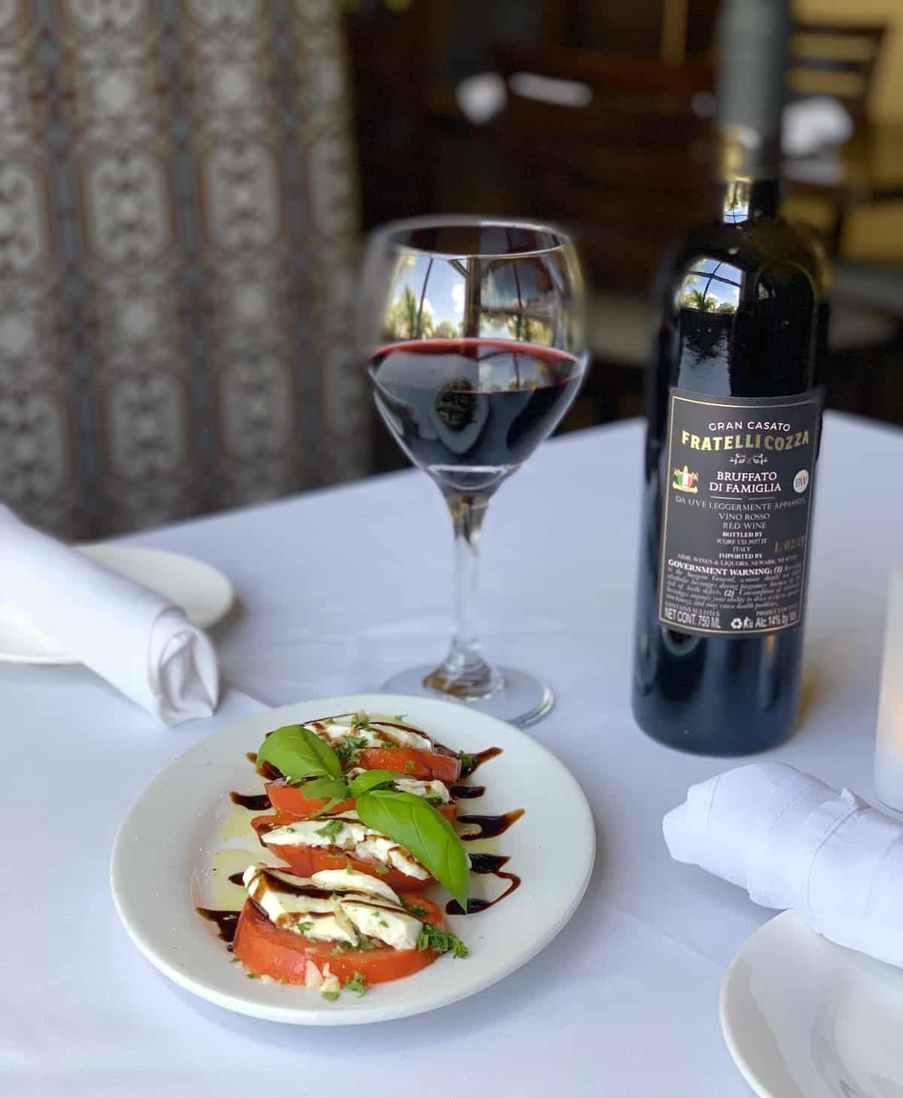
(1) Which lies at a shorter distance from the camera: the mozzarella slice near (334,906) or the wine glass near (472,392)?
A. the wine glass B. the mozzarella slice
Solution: B
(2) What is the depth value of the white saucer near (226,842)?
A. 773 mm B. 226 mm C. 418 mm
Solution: A
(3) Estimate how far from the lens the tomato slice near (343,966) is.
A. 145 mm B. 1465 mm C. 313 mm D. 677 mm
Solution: D
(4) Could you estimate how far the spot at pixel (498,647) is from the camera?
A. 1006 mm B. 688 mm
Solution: A
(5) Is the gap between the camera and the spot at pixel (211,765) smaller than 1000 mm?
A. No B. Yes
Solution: B
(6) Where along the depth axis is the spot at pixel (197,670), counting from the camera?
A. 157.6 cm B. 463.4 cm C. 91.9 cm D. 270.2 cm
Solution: C
